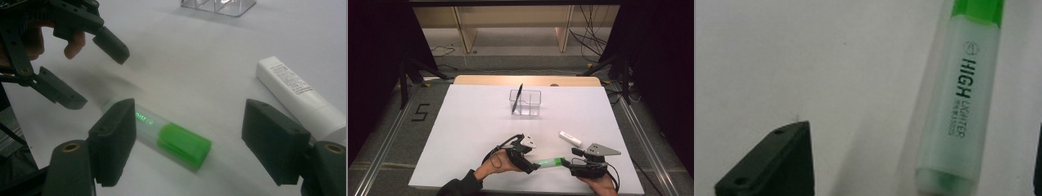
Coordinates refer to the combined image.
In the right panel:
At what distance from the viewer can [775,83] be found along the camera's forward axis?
149 mm

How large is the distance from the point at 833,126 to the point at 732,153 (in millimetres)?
42

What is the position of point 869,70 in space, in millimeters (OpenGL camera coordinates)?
(0, 13, -152)

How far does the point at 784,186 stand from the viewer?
7.6 centimetres

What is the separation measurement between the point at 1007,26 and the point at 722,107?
142mm

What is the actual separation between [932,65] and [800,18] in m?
0.07

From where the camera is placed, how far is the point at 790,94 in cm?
14.7

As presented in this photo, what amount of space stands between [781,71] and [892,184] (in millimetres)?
71

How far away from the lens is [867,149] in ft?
0.45

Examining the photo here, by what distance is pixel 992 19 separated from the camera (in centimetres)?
14.8

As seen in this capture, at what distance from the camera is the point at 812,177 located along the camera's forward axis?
0.313ft

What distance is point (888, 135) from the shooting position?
0.457ft

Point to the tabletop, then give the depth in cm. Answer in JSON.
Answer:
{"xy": [733, 28], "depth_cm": 16.1}

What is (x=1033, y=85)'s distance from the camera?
150mm

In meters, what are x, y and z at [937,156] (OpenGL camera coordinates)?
(0.027, -0.023, -0.122)

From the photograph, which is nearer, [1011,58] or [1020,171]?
[1020,171]

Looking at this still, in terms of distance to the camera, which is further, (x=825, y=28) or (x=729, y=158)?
(x=825, y=28)
